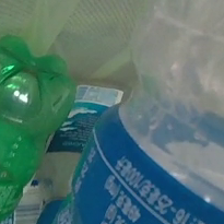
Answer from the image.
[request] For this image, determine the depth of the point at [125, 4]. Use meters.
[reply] About 0.283m from the camera.
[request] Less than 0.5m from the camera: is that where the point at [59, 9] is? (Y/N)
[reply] Y
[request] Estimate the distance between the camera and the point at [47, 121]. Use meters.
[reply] I'd estimate 0.269m.
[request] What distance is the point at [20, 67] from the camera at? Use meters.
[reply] I'd say 0.255m.
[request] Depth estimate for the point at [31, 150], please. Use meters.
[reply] About 0.275m from the camera.
